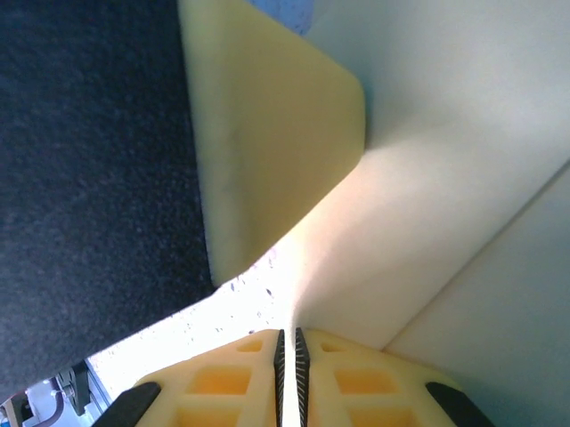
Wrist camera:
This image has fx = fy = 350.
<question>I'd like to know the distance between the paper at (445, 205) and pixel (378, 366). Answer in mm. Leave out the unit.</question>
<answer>34</answer>
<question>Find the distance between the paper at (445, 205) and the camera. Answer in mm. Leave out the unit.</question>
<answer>61</answer>
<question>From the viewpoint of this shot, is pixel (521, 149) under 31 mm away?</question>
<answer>no</answer>
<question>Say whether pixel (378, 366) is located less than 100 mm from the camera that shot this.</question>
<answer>yes</answer>
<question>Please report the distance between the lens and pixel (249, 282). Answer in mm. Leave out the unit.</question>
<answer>106</answer>
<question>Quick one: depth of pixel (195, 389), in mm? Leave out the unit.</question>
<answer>66</answer>
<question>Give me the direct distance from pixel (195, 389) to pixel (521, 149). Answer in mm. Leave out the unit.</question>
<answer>69</answer>
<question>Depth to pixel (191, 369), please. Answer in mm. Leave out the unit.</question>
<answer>68</answer>
